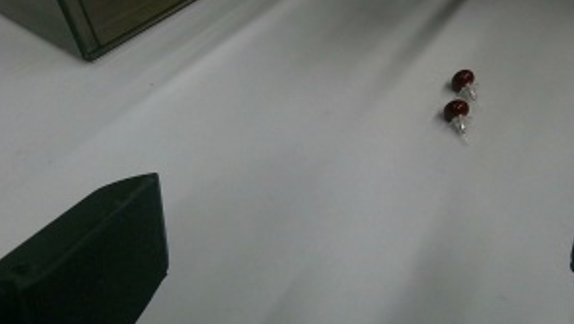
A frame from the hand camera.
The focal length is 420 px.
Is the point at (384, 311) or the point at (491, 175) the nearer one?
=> Looks like the point at (384, 311).
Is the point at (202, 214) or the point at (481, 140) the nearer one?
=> Looks like the point at (202, 214).
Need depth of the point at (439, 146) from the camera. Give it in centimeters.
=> 17.9 cm.
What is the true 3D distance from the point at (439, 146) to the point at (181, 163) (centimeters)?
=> Around 10.9 cm.
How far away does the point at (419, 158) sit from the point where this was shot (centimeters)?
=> Looks like 17.5 cm.
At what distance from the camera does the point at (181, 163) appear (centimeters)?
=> It's 17.3 cm away.
